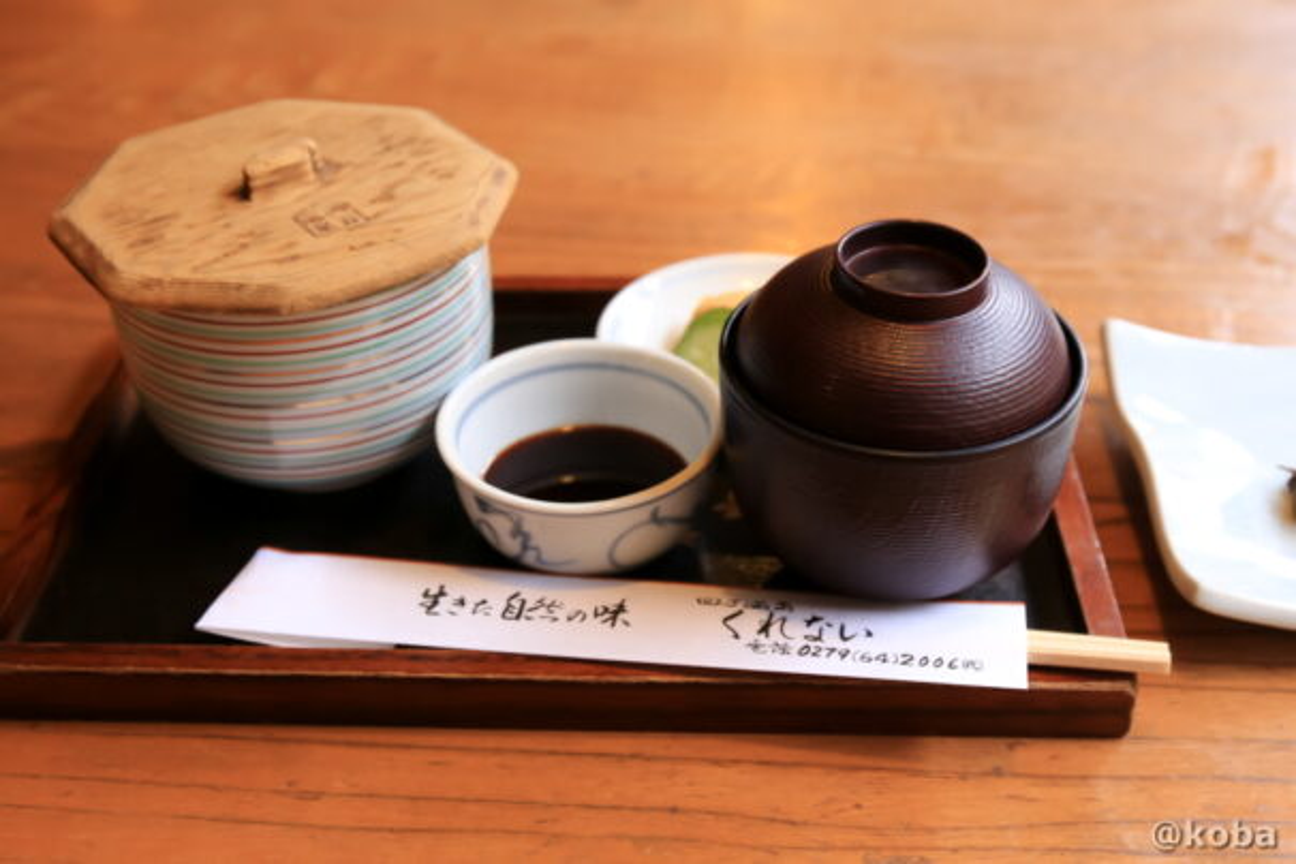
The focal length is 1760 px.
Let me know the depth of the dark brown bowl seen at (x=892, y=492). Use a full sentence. The picture puts the dark brown bowl seen at (x=892, y=492) at a depth of 438 millimetres.
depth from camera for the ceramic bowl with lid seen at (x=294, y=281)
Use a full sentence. The ceramic bowl with lid seen at (x=294, y=281) is at a depth of 467 millimetres.
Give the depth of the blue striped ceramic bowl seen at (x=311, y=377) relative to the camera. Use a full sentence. Along the camera's viewing axis, the blue striped ceramic bowl seen at (x=311, y=377) is 494 millimetres out.
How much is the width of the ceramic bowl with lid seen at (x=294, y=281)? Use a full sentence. Edge to edge, the ceramic bowl with lid seen at (x=294, y=281) spans 119 millimetres.
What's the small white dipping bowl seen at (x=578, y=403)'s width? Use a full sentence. The small white dipping bowl seen at (x=578, y=403) is approximately 81 millimetres in width.
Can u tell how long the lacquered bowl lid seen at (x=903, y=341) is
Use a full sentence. Based on the photo, the length of the lacquered bowl lid seen at (x=903, y=341) is estimated at 84 millimetres.
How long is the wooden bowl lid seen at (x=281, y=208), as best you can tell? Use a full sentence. The longest visible dimension of the wooden bowl lid seen at (x=281, y=208) is 132 millimetres.
